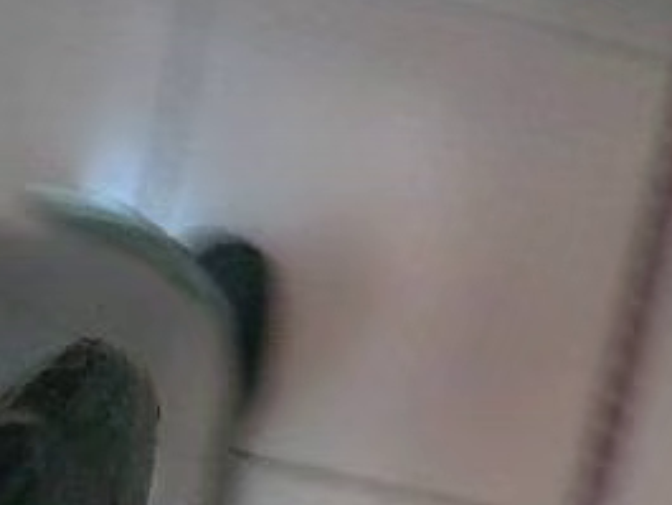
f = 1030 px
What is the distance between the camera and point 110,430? Roughly 8.8 centimeters.
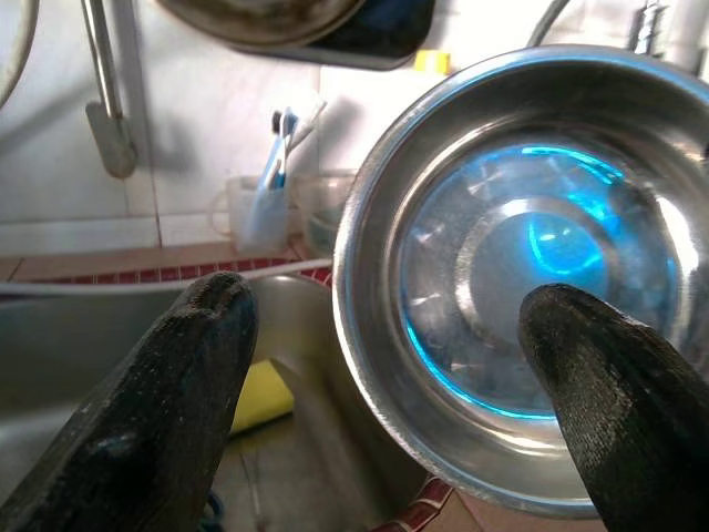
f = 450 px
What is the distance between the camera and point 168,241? Roughly 51.1 centimeters.
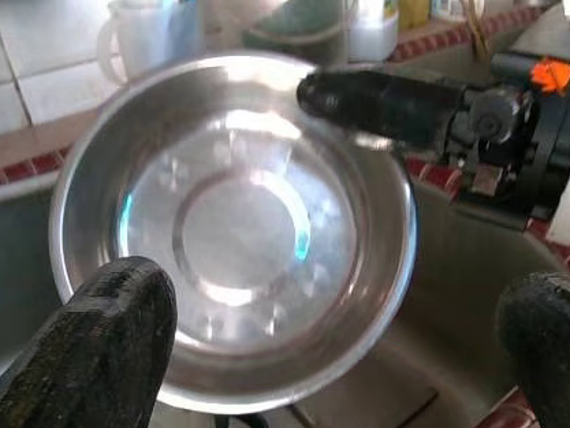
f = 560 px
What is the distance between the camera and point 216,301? Roughly 24.5 centimeters.
